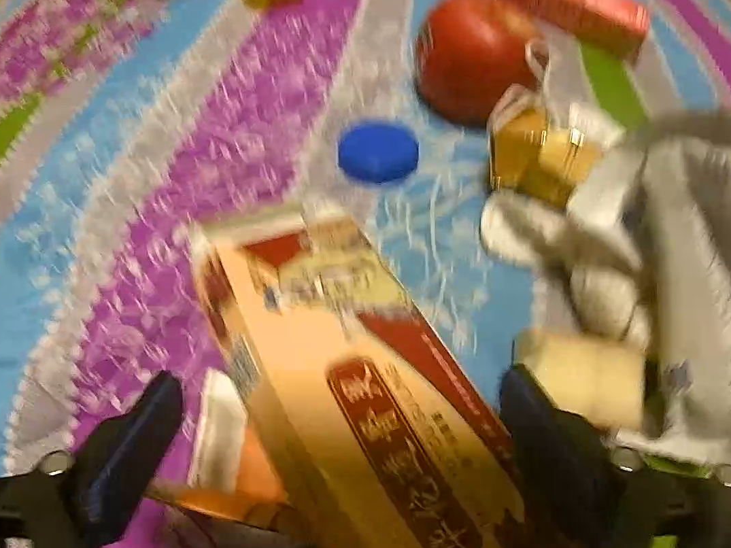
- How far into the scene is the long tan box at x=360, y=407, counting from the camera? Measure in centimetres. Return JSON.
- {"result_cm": 10.2}
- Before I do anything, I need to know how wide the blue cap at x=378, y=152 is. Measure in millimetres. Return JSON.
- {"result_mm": 40}
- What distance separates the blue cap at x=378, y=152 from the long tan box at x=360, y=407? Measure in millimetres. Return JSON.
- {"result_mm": 130}
